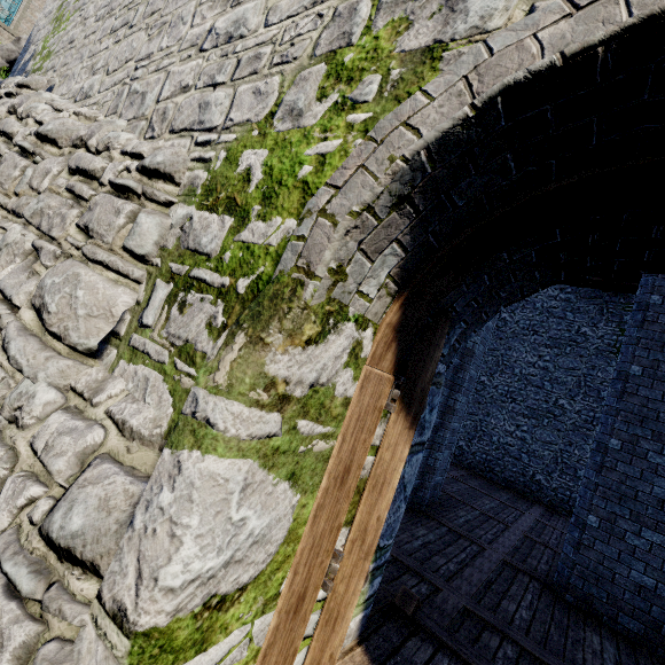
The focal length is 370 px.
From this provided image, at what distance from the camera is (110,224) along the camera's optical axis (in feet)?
9.57

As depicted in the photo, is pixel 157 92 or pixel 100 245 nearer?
pixel 100 245

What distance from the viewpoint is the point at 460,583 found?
19.3 feet

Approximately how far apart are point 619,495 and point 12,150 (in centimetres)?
1088

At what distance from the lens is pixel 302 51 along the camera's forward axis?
2.46 meters

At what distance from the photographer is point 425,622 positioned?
362 cm

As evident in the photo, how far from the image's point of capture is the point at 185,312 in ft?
7.82

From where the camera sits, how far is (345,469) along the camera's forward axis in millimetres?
2298

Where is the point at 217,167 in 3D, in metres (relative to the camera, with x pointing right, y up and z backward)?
(-0.83, 1.20, -2.66)

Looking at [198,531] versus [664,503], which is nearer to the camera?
[198,531]

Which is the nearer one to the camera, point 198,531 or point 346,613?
point 198,531

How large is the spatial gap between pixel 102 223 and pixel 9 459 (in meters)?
1.77

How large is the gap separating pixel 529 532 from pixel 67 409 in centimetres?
1202

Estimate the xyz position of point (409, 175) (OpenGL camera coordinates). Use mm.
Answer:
(353, 710, -1634)

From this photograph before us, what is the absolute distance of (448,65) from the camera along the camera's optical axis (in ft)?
5.60

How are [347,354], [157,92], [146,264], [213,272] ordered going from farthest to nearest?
1. [157,92]
2. [146,264]
3. [213,272]
4. [347,354]

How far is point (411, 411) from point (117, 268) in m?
2.39

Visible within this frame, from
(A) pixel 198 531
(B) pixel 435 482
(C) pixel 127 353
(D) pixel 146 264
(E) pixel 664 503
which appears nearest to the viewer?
(A) pixel 198 531

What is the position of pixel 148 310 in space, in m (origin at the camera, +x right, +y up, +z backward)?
(-1.30, 0.16, -2.65)

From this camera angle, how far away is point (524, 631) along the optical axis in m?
5.24

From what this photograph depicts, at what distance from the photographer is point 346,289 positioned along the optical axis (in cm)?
187

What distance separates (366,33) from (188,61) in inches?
90.2

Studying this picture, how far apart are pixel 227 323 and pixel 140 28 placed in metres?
5.09
